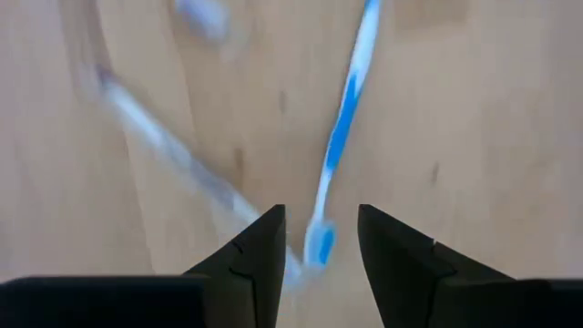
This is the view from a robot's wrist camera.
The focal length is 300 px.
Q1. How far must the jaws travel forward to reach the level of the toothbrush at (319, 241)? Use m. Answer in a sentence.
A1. In the pointing direction, the distance still to close between the jaws and the toothbrush at (319, 241) is 0.073 m.

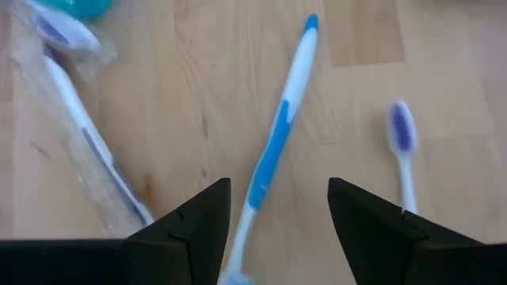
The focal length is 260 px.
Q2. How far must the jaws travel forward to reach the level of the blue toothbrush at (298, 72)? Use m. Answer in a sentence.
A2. In the pointing direction, the distance still to close between the jaws and the blue toothbrush at (298, 72) is 0.058 m.

